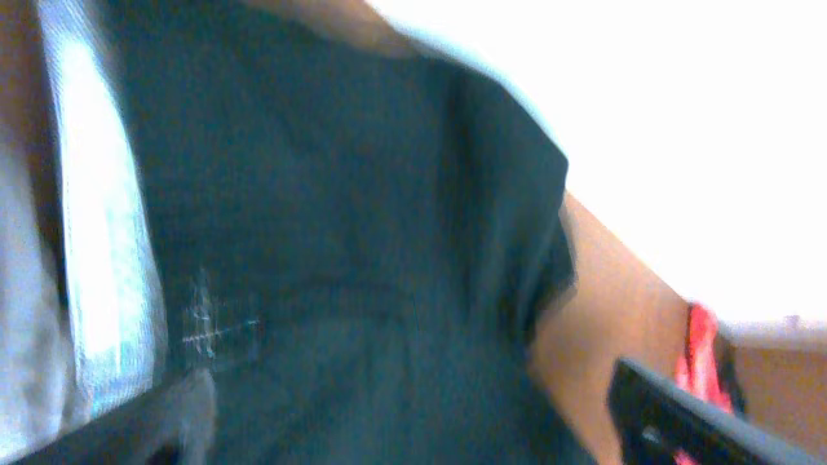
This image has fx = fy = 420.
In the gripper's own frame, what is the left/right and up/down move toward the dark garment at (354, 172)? left by 4.6 centimeters, then down by 2.8 centimeters
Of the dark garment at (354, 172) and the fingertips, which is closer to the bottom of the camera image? the fingertips
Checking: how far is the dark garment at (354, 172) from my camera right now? 32.4 centimeters
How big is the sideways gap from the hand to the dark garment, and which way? left by 4.6 centimeters
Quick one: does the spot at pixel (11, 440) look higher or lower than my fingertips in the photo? lower
